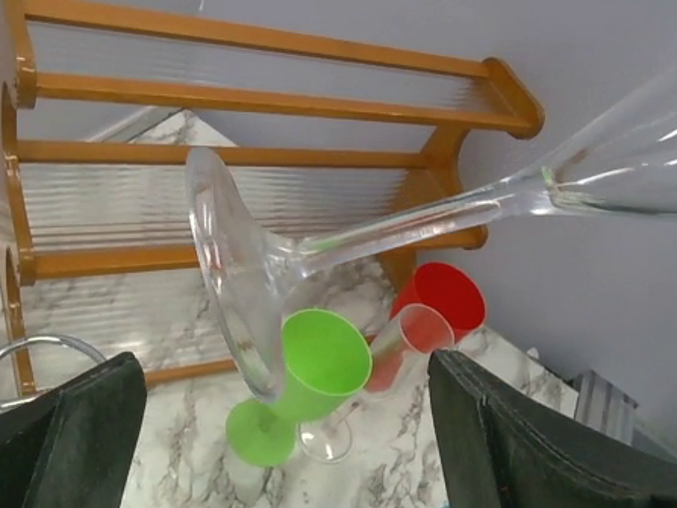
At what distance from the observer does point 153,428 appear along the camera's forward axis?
0.554 m

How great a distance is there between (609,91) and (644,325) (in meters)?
0.320

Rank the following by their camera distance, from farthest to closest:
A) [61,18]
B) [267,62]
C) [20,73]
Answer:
[267,62] > [61,18] > [20,73]

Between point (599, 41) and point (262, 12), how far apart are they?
0.424 m

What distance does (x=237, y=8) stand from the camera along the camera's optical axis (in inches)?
32.59

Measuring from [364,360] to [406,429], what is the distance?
0.704 ft

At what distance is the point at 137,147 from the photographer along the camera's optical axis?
55.5 cm

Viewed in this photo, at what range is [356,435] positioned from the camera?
2.119ft

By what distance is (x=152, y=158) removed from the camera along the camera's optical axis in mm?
560

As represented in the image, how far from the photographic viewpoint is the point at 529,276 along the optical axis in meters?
0.839

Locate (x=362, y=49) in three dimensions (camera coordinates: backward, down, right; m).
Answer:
(-0.573, -0.192, 0.022)

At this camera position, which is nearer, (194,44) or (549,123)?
(194,44)

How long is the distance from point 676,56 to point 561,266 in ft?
0.941

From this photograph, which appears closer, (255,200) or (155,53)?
(155,53)

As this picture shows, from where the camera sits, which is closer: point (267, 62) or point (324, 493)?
point (267, 62)

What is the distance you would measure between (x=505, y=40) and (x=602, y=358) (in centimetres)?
46.3

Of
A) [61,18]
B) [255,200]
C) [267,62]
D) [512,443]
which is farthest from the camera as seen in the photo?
[255,200]

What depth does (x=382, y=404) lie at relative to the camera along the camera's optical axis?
68.9cm

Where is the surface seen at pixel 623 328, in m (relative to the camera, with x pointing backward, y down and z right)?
(-0.817, 0.102, 0.388)

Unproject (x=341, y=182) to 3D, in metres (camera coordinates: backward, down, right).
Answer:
(-0.769, -0.090, 0.003)

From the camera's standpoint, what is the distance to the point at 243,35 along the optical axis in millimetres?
500

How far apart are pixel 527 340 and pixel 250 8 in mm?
619

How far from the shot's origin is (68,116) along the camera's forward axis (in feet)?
2.328
